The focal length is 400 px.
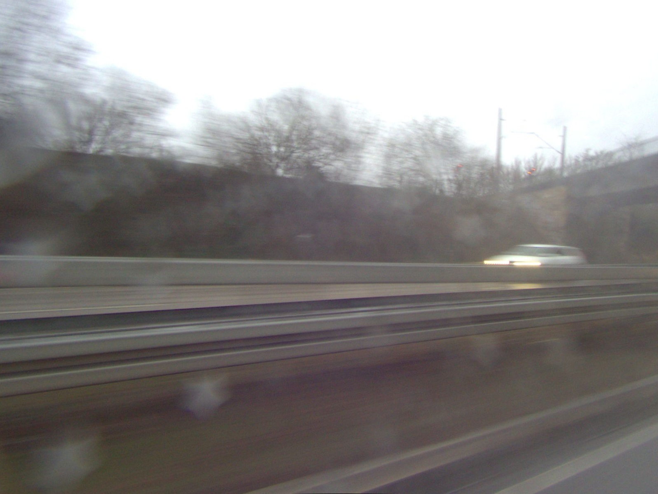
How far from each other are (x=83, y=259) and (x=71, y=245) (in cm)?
134

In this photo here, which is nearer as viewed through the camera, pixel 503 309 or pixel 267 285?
pixel 267 285

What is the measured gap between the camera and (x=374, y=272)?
154 inches

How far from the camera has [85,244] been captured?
58.9 ft

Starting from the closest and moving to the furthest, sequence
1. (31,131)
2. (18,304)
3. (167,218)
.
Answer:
(18,304), (31,131), (167,218)

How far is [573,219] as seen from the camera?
33.1 m

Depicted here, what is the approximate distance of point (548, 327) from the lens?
568 cm

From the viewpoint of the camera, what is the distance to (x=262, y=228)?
2082cm

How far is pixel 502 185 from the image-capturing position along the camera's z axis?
99.4ft

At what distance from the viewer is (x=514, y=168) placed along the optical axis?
3187 centimetres

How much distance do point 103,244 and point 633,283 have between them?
19.0 meters

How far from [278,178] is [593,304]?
2221 cm

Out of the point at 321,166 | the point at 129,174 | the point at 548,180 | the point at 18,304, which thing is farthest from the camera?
the point at 548,180

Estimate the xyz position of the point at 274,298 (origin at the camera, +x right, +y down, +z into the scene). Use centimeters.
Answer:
(-49, 45, 368)

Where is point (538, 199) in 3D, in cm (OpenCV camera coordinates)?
(1912, -419, 3609)

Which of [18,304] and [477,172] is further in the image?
[477,172]

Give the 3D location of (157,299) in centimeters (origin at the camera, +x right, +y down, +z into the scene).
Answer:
(-128, 37, 307)

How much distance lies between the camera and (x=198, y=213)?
22.5 metres

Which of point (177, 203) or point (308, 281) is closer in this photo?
point (308, 281)

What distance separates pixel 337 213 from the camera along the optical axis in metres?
26.8

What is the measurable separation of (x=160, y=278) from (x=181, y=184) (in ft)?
70.2

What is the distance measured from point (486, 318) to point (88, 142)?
19.0 meters

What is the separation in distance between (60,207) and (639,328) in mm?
19799
